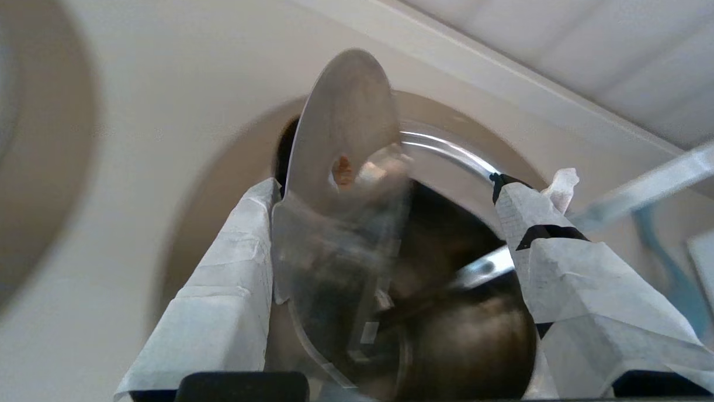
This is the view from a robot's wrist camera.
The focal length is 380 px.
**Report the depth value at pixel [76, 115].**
Its depth is about 7.2 in.

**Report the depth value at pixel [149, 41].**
Its depth is about 8.5 in.

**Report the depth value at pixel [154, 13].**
Its depth is about 8.9 in.

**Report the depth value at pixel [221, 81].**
Its depth is about 8.8 in.

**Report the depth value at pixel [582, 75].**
Its depth is about 13.4 in.

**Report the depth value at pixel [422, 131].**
Its depth is about 10.3 in.

